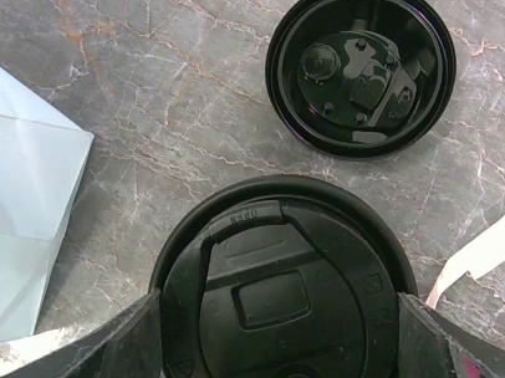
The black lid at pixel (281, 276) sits fourteen centimetres from the camera.
